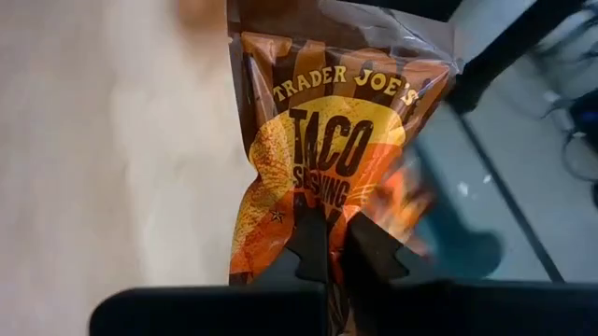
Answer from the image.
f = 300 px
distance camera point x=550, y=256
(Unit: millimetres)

Its depth is about 1454 millimetres.

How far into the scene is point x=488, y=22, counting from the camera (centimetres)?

It's roughly 204.6 centimetres from the lens.

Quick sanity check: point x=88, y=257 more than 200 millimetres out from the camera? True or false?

true

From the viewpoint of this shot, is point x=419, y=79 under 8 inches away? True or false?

true

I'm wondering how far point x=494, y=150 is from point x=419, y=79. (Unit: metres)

1.840 metres or so.

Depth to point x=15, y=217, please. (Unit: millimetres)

I'd say 256 millimetres.

